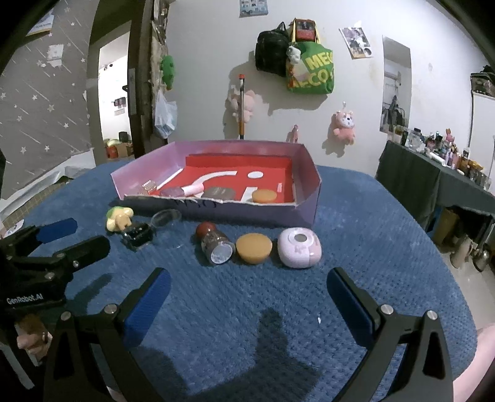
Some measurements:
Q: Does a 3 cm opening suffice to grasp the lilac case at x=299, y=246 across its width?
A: no
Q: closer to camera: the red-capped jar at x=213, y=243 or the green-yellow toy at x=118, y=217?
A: That's the red-capped jar.
